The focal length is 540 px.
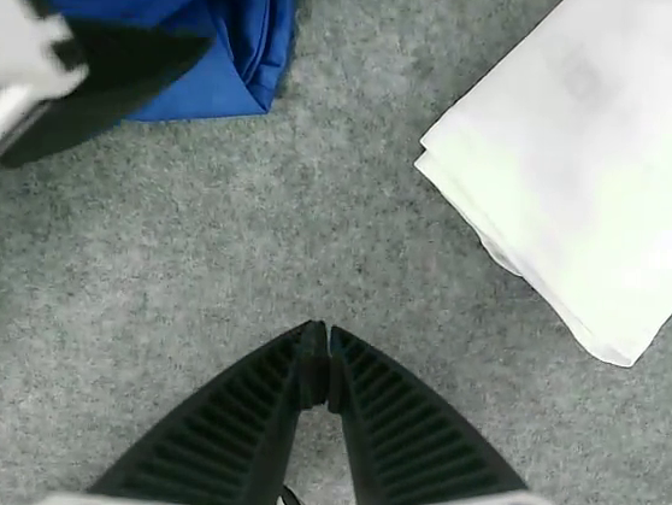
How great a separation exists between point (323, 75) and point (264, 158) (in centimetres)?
4.4

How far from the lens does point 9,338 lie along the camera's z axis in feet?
0.850

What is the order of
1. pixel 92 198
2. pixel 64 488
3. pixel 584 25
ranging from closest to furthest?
1. pixel 584 25
2. pixel 92 198
3. pixel 64 488

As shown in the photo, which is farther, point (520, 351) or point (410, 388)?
point (520, 351)

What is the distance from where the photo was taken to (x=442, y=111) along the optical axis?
0.779 feet

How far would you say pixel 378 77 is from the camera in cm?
23.4

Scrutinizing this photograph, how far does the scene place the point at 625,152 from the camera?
222mm

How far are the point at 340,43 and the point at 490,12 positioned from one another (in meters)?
0.065

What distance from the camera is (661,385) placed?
0.272 meters

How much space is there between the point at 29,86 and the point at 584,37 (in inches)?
7.92

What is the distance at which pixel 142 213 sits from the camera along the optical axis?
24.7cm

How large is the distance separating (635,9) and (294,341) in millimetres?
199

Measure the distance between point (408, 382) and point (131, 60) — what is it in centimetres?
9.6

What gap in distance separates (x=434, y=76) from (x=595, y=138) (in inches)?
2.85

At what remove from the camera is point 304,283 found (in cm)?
25.5

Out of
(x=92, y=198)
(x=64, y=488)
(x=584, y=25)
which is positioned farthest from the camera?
(x=64, y=488)

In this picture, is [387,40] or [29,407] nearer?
[387,40]

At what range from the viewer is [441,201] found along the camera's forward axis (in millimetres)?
248

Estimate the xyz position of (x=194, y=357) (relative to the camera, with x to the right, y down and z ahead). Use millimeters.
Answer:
(-67, 50, 263)

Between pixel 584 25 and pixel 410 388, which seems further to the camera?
pixel 584 25

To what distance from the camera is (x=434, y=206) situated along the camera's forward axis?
0.814 ft

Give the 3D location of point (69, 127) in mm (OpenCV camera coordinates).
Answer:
(-57, -27, 119)

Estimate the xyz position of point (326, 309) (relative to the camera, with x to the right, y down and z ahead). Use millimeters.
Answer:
(-4, 27, 259)
